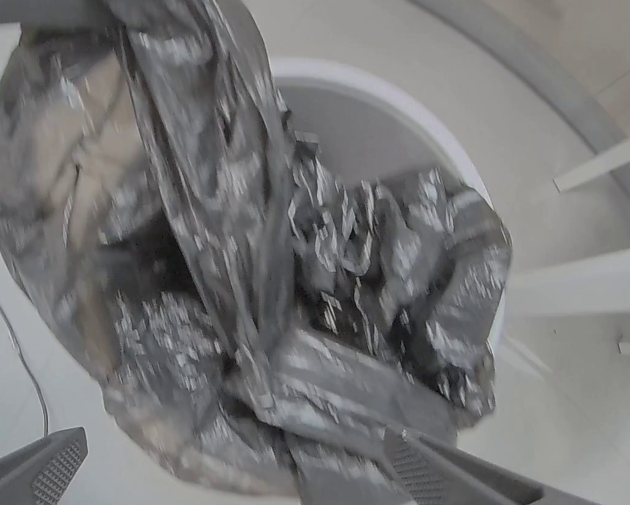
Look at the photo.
(1) How much farther off is the point at (x=509, y=388) than the point at (x=444, y=152)? (Unit: cm)
Solution: 25.1
(2) What's the depth to the point at (x=462, y=47)? (Unit: cm)
Solution: 52.9
(3) What's farther from the viewpoint: the point at (x=91, y=420) or the point at (x=411, y=58)?
Solution: point at (x=411, y=58)
(4) Measure the point at (x=509, y=388) to the point at (x=411, y=58), straight line. (Unit: cm)
Solution: 53.6
(5) Quick one: depth of the point at (x=511, y=378)? (Unit: cm)
Solution: 43.9
